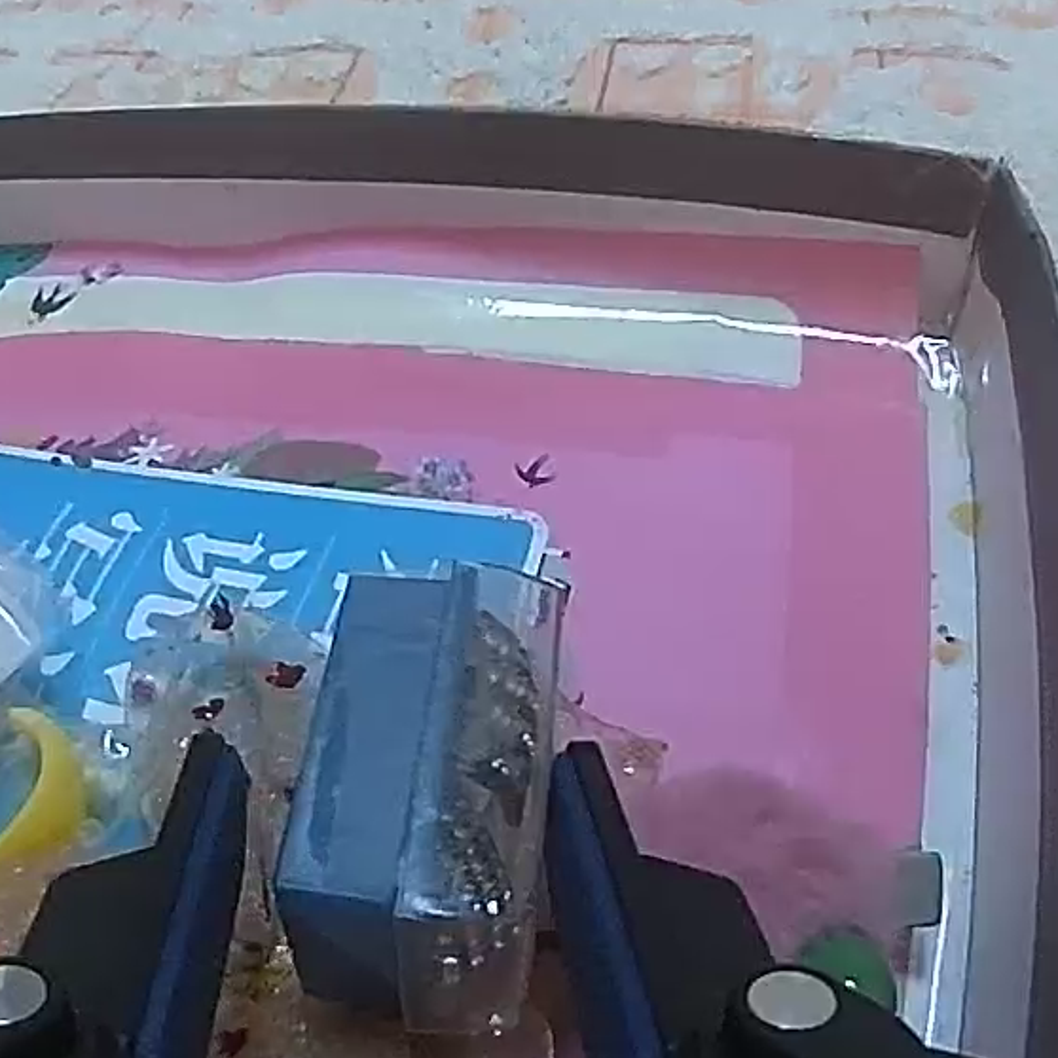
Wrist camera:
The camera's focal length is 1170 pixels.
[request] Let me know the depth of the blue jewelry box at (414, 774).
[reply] About 0.10 m
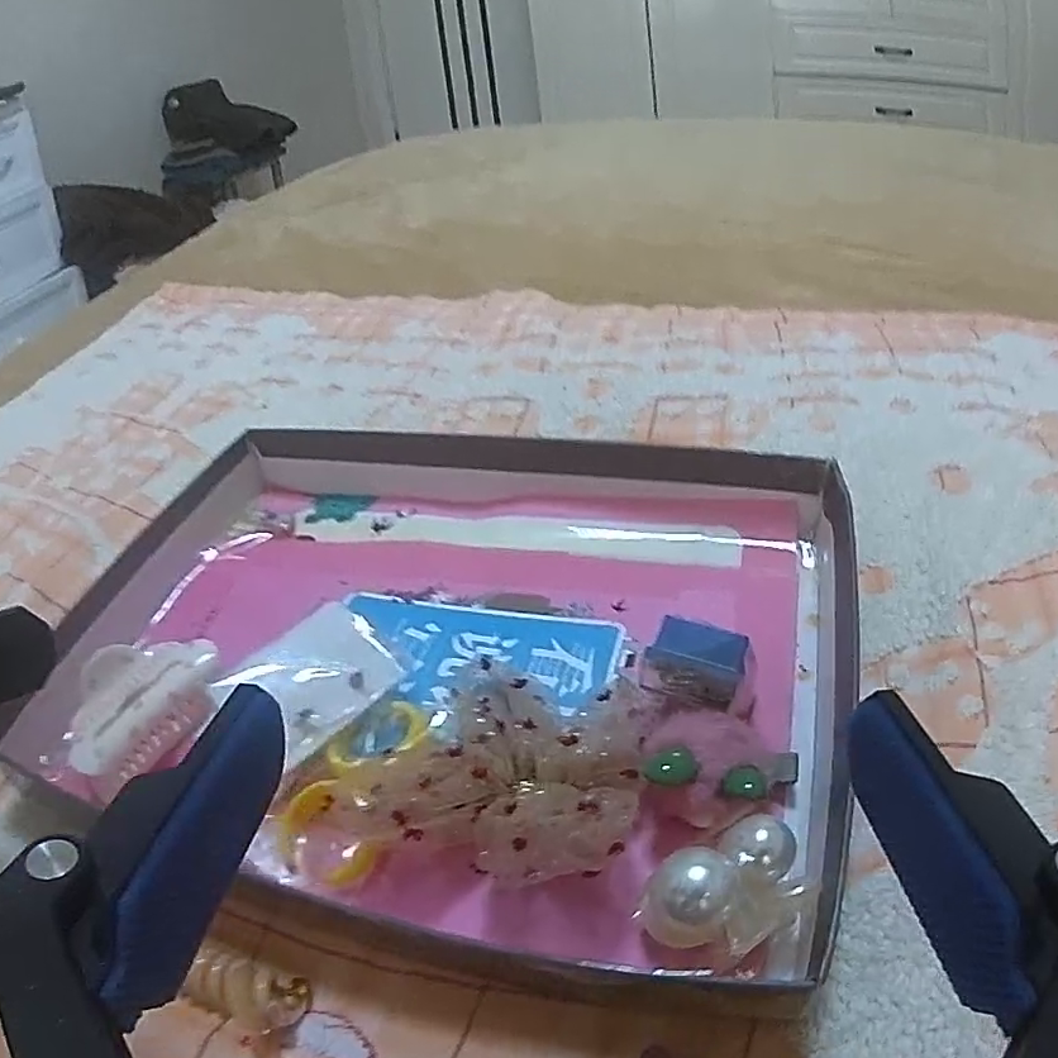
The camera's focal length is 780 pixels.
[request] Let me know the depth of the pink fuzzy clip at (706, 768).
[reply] About 0.21 m
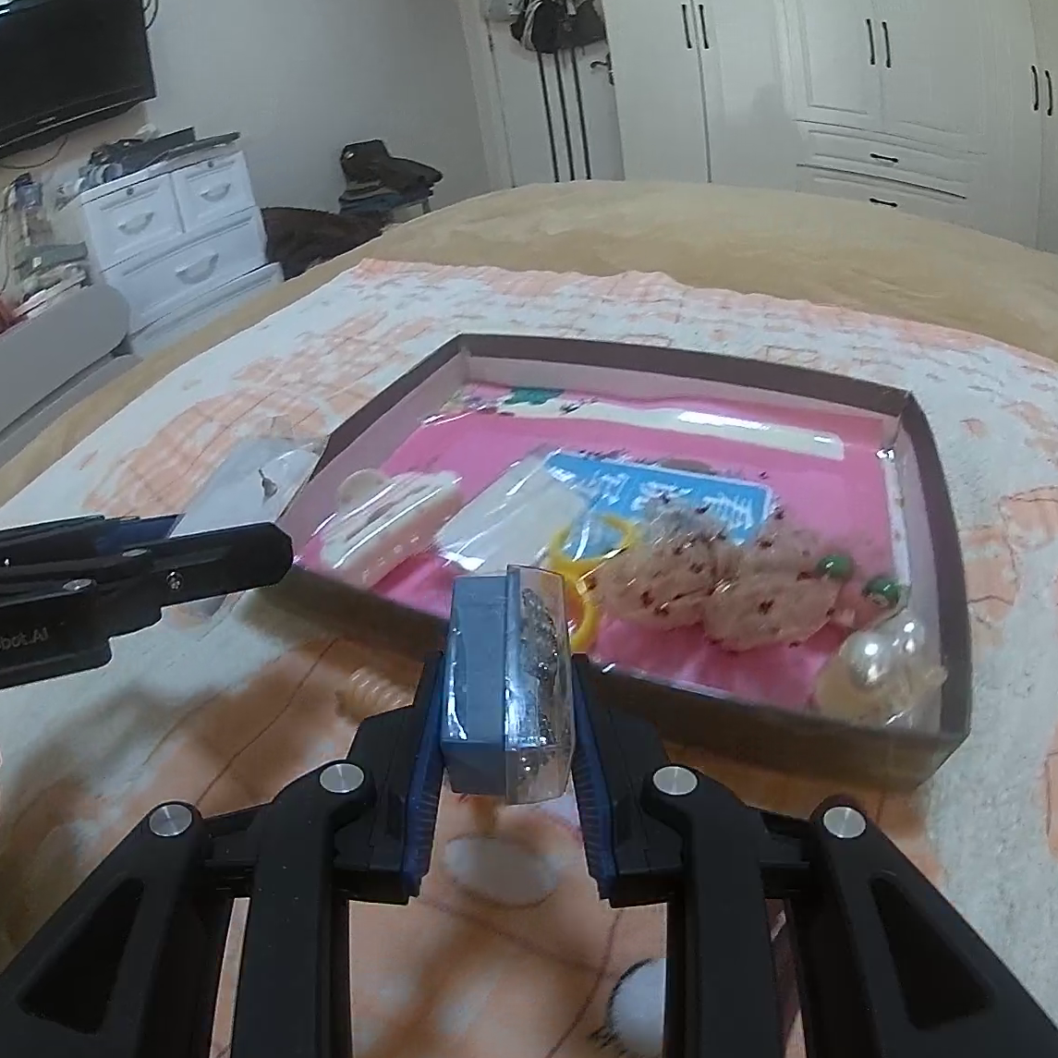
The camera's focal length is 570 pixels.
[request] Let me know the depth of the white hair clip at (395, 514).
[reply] About 0.25 m
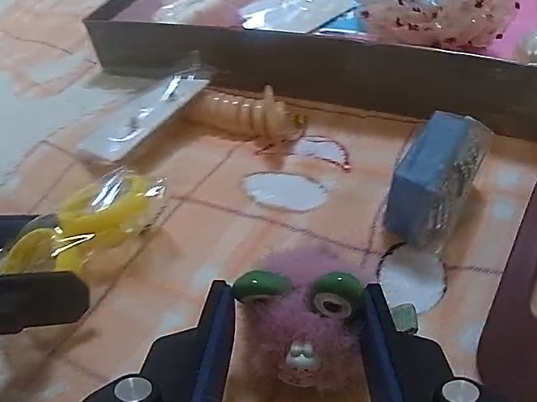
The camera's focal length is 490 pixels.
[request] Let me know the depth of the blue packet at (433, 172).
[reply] About 0.15 m
